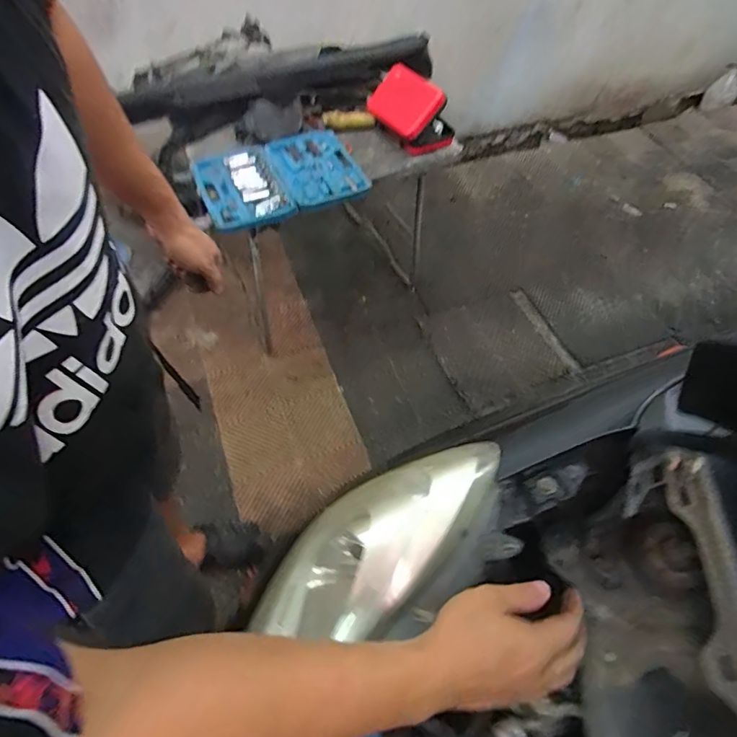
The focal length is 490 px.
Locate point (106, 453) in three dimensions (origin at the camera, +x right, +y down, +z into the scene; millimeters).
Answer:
(-293, 95, 546)

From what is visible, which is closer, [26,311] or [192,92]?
[26,311]

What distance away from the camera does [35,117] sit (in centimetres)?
26.8

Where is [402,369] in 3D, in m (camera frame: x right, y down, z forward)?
(0.116, 0.004, 1.691)

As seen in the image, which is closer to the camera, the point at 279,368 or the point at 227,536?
the point at 227,536

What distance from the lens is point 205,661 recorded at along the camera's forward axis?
361 mm

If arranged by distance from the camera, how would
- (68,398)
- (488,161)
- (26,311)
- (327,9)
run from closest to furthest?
(26,311)
(68,398)
(327,9)
(488,161)

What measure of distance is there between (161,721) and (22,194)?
1.102 ft

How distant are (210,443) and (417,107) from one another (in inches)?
45.07

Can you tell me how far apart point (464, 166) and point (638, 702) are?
2.224 meters

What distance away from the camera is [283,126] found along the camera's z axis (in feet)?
4.389

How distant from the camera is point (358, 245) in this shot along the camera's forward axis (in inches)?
79.57

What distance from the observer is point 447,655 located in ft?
1.257

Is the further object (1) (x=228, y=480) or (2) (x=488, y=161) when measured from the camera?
(2) (x=488, y=161)

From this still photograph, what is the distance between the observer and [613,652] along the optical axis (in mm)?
516

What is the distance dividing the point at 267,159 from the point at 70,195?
1.036 meters

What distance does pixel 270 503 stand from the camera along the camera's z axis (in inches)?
55.20

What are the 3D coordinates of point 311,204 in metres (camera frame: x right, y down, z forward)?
(-0.137, -0.392, 1.166)

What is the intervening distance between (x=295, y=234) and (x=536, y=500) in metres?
1.776

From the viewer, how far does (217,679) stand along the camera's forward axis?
351 millimetres

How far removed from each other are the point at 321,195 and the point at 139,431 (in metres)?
0.798

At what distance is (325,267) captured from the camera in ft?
6.455

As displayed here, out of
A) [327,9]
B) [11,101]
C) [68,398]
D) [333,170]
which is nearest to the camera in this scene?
[11,101]
